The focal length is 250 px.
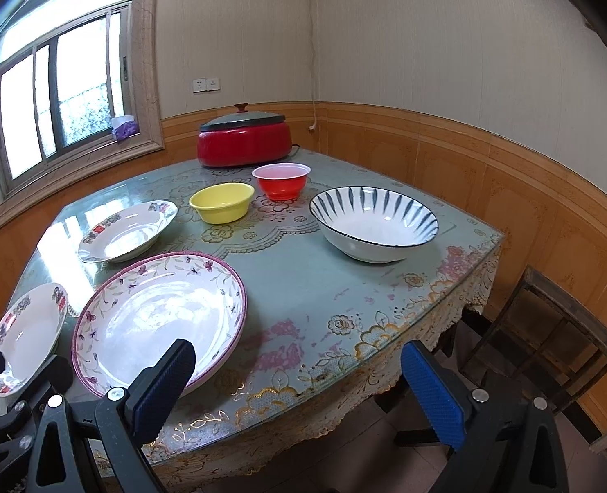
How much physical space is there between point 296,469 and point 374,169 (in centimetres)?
161.8

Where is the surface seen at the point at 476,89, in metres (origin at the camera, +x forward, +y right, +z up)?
(0.770, 0.782, 0.731)

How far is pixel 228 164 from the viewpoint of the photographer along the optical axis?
70.7 cm

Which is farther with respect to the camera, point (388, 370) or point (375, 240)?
point (375, 240)

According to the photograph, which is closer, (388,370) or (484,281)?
(388,370)

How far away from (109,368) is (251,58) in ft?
5.80

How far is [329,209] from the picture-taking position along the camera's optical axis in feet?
1.27

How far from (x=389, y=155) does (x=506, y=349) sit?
1288mm

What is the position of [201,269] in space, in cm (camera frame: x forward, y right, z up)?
(29.1, -12.6, -2.6)

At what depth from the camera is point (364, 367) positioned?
21.3 cm

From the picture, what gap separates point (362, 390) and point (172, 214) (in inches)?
15.45

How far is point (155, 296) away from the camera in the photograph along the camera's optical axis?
263mm

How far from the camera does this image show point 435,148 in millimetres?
1100

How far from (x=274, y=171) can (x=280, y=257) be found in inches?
10.67

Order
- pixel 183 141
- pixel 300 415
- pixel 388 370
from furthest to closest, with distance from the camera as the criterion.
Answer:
1. pixel 183 141
2. pixel 388 370
3. pixel 300 415

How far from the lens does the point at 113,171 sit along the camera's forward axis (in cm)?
114.2

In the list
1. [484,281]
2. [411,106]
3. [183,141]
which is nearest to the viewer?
[484,281]

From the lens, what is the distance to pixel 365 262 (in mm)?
319

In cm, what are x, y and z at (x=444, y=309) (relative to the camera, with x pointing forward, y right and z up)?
(29.7, 19.2, -8.2)

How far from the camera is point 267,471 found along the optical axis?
605mm

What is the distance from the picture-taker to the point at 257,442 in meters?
0.18

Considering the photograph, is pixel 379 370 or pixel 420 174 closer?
pixel 379 370

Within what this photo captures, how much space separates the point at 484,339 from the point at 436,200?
2.467 feet
